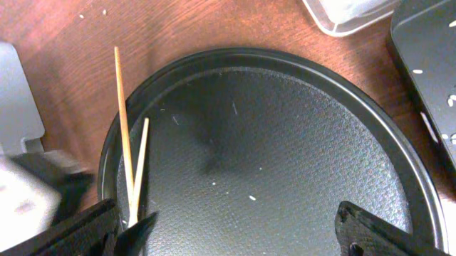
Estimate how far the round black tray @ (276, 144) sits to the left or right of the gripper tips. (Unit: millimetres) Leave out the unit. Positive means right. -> +49
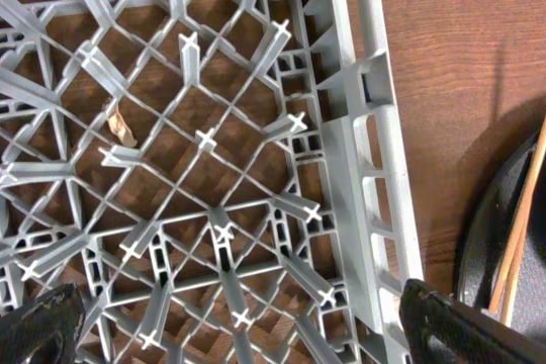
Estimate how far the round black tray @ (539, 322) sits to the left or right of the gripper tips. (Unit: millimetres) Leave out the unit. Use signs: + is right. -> +293
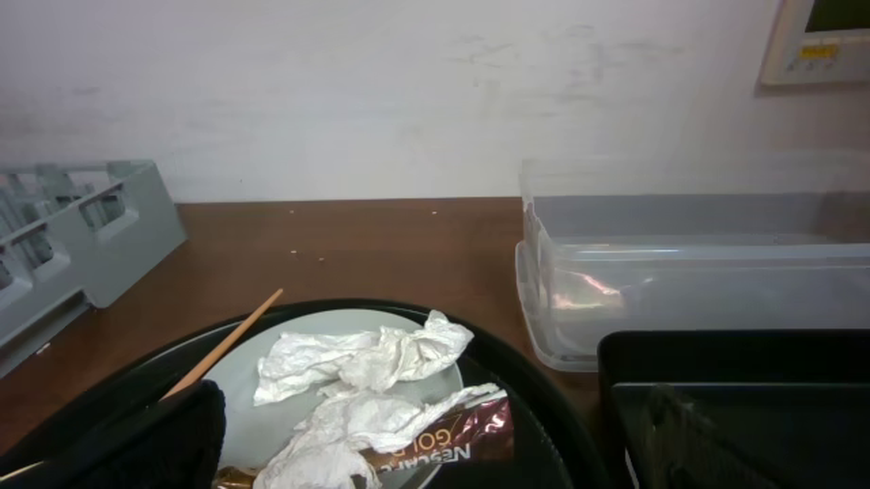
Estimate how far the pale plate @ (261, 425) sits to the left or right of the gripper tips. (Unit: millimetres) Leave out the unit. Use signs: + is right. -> -115
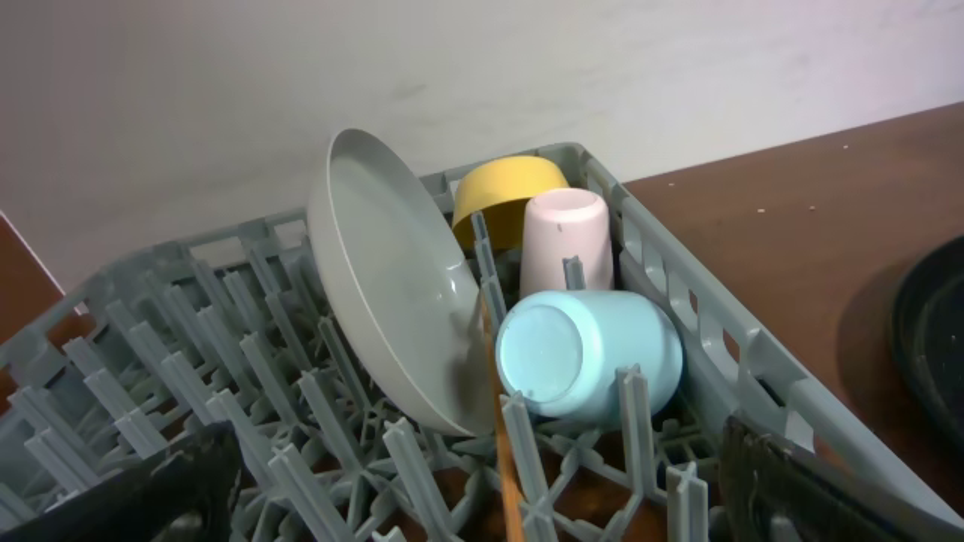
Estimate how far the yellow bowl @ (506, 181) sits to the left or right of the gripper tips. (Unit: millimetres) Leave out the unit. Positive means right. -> +18
